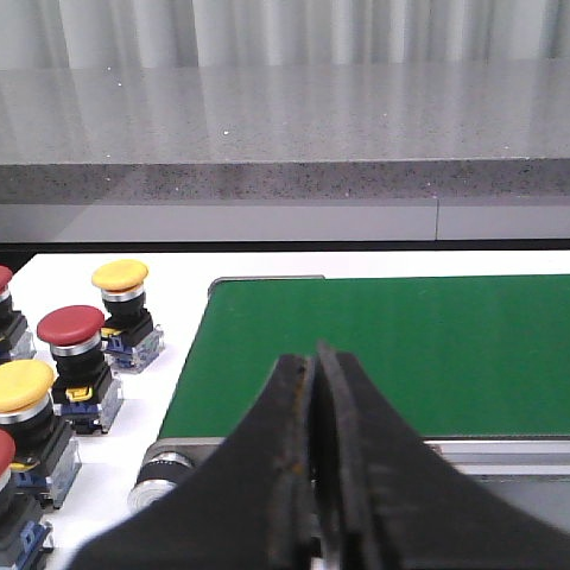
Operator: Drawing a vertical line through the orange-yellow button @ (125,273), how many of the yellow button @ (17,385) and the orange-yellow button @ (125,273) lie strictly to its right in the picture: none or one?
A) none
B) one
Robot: A
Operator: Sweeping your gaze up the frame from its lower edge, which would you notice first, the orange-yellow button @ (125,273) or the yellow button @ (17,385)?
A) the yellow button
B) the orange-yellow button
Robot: A
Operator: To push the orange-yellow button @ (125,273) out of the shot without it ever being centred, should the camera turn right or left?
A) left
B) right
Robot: B
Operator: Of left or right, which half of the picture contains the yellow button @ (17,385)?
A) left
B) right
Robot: A
